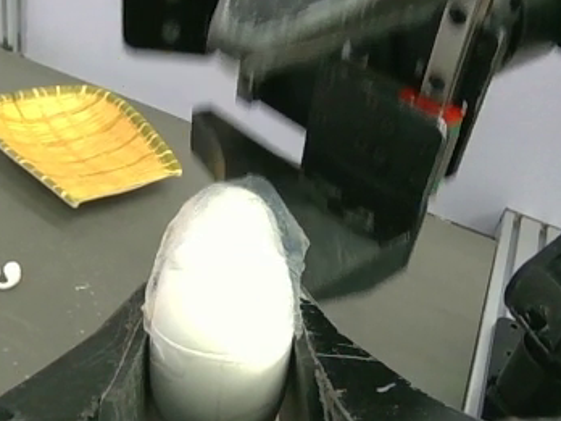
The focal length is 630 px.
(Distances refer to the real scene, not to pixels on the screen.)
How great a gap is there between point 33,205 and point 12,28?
1.439ft

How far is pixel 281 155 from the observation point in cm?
22.7

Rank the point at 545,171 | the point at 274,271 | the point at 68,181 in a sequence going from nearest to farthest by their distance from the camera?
the point at 274,271 → the point at 68,181 → the point at 545,171

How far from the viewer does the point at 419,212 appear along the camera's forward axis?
7.79 inches

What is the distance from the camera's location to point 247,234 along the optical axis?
4.28 inches

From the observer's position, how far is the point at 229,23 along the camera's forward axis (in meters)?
0.115

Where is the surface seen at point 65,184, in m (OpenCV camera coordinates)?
(-0.203, -0.024, 0.577)

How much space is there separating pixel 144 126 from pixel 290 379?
2.015 feet

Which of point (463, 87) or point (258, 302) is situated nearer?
point (258, 302)

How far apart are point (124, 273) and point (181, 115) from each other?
37.6cm

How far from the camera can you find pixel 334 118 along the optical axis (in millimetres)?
208

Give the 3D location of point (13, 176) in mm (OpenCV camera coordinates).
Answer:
(-269, -34, 611)

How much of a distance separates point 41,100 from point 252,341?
26.66 inches

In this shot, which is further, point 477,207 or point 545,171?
point 477,207

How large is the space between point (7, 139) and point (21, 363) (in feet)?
0.945

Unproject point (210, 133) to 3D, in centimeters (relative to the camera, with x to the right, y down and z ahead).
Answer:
(-2.7, -2.9, 23.8)

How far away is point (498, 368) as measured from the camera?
1.728 feet

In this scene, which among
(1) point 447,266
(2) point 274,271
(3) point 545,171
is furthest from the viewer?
(3) point 545,171

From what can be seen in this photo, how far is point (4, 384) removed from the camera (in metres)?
0.415

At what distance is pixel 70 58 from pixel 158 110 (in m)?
0.198

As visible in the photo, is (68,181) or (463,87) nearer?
(463,87)

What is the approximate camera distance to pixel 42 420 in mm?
69

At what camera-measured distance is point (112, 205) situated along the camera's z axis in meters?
0.610
